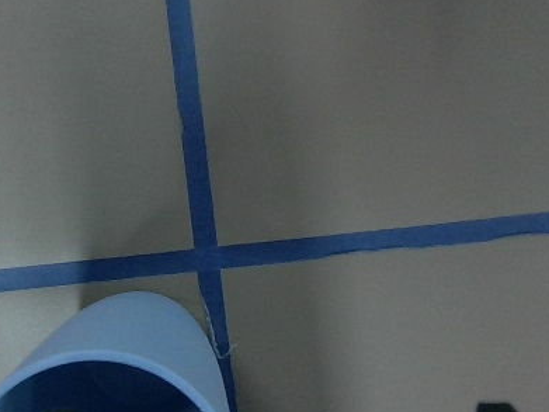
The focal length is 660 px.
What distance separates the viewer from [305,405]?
12.64 inches

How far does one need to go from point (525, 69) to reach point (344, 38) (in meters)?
0.08

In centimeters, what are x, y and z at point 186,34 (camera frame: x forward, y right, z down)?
(28.8, -3.9, -7.6)

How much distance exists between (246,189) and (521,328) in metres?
0.15

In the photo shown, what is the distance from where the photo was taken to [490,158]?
309 mm

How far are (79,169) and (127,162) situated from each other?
2.2cm

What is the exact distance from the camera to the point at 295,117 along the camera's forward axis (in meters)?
0.30

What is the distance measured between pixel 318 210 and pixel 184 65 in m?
0.09

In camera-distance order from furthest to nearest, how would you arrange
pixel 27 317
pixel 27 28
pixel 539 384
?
pixel 539 384, pixel 27 317, pixel 27 28

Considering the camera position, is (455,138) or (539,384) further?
(539,384)

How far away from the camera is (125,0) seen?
28.4cm

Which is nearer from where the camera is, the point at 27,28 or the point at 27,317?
the point at 27,28

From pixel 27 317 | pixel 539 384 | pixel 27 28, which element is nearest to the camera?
pixel 27 28

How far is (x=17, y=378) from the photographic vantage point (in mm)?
198

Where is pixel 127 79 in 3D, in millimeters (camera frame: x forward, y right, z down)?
(290, -66, -57)

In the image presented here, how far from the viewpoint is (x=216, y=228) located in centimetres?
30.4

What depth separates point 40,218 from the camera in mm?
297

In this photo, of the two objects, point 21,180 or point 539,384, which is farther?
point 539,384

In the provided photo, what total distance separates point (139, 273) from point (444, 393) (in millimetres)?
157

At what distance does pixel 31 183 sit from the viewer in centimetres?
29.4

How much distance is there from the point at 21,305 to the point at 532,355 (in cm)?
24.4

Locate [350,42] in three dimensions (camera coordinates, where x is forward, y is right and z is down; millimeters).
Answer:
(295, 34, -73)

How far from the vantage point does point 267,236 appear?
0.31 meters
